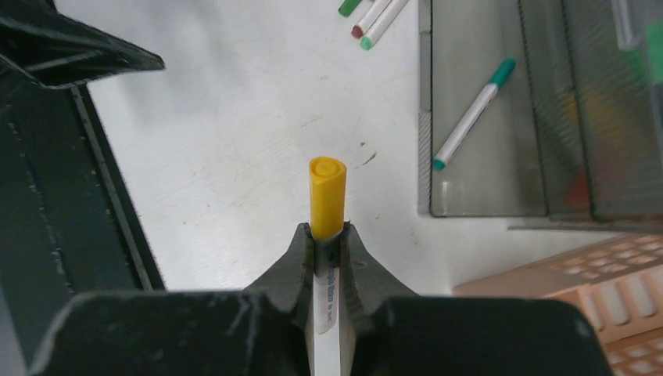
**If a flashlight at the yellow cap at <327, 186> were aimed straight at the teal-capped marker at <473, 113>, which way across the photo would its beam point, left or right?**
right

**If a second camera were placed far out along the first camera's view direction, facing back at it, which object would it see as closer, the yellow cap at <327, 186> or the teal-capped marker at <473, 113>?**
the teal-capped marker

**If this image were mirrored top-to-bottom, would the teal-capped marker at <473, 113> then be to the left or right of the yellow cap at <327, 186>?**
right

**For a loop over y counting up from 0 in top-left-origin pixel coordinates, which is reached first, the yellow cap at <327, 186> or the teal-capped marker at <473, 113>?**
the teal-capped marker

